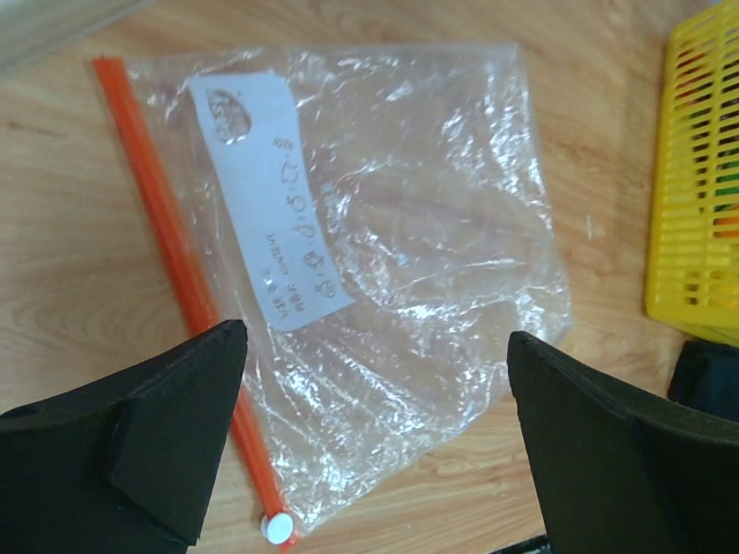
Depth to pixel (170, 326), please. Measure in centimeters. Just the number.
22.5
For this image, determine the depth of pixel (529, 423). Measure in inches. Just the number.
4.9
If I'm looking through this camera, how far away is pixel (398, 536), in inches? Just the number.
12.1
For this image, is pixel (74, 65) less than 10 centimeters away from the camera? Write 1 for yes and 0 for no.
0
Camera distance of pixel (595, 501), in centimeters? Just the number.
8.7
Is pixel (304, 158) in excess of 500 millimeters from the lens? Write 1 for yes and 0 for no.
0
